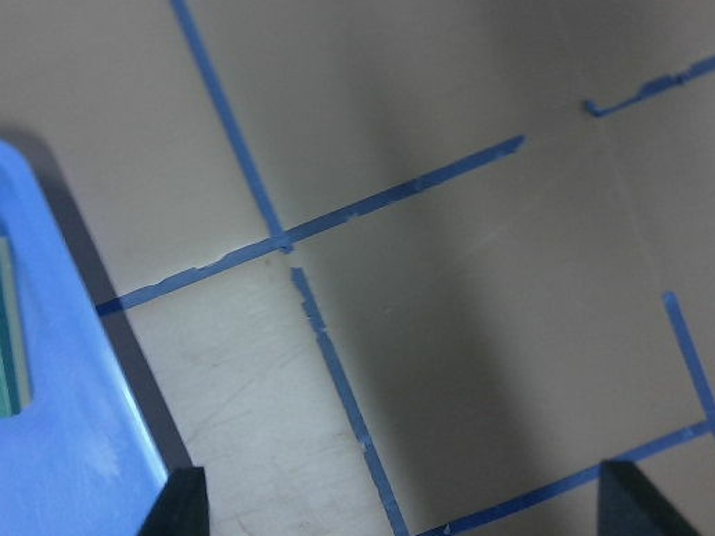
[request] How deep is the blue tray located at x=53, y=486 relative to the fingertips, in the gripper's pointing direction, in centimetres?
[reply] Roughly 28 cm.
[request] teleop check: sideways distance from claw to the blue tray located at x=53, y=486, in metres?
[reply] Left: 0.22 m.
